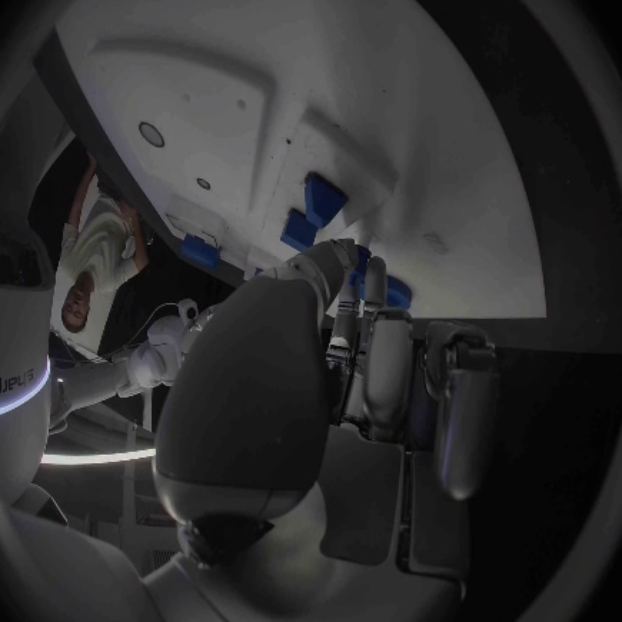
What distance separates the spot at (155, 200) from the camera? 0.196 m
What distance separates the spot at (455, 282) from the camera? 0.133 m
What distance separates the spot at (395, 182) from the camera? 0.085 m
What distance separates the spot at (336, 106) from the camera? 0.062 m
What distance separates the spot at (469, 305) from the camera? 0.149 m
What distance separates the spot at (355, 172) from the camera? 0.080 m
